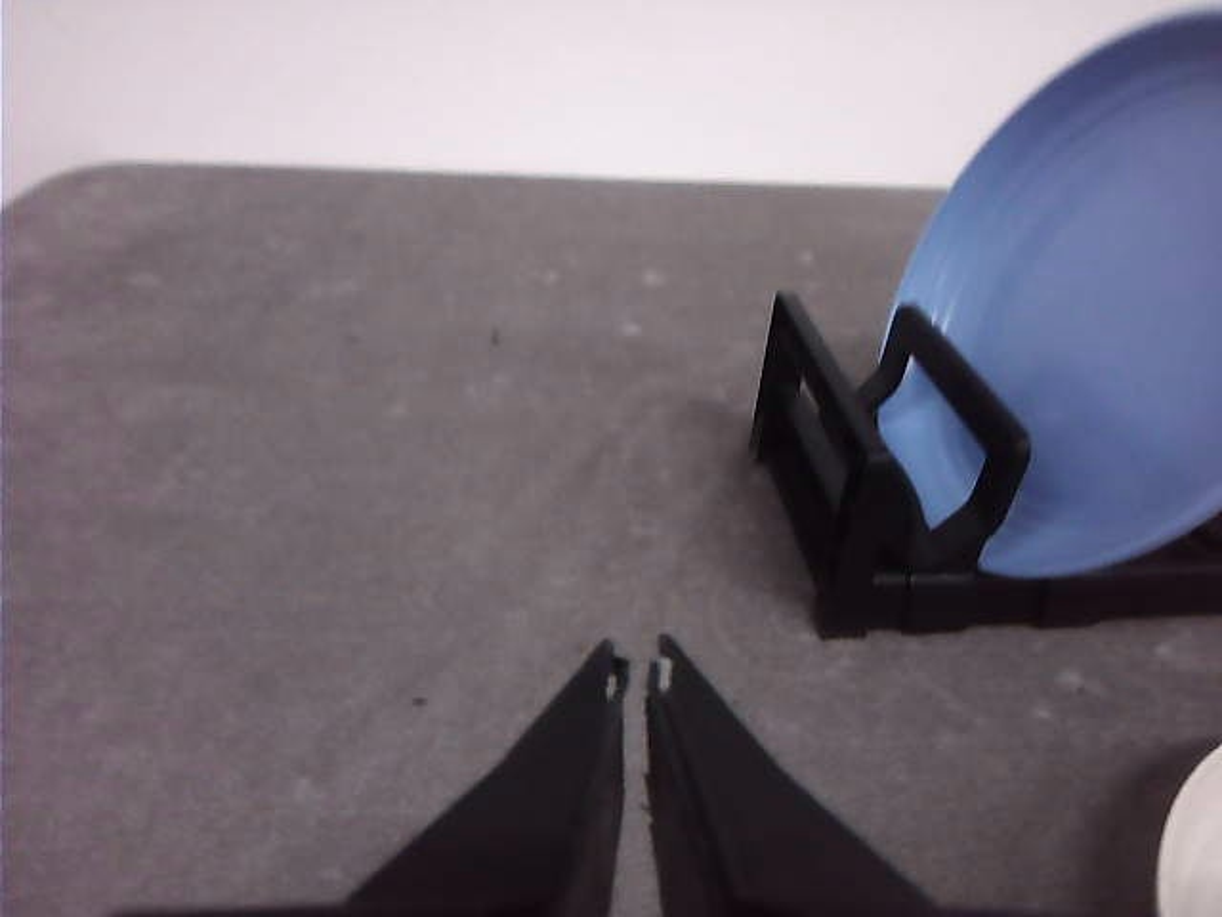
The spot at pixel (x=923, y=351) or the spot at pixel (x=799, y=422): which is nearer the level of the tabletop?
It's the spot at pixel (x=799, y=422).
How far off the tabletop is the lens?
The camera is at 227 mm.
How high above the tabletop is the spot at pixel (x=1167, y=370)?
Its height is 91 mm.
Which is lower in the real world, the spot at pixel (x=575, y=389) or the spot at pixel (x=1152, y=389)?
The spot at pixel (x=575, y=389) is lower.
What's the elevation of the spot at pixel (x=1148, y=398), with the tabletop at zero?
It's 81 mm up.
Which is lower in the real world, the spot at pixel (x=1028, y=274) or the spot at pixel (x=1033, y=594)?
The spot at pixel (x=1033, y=594) is lower.
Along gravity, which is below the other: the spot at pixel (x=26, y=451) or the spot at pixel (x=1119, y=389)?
It's the spot at pixel (x=26, y=451).
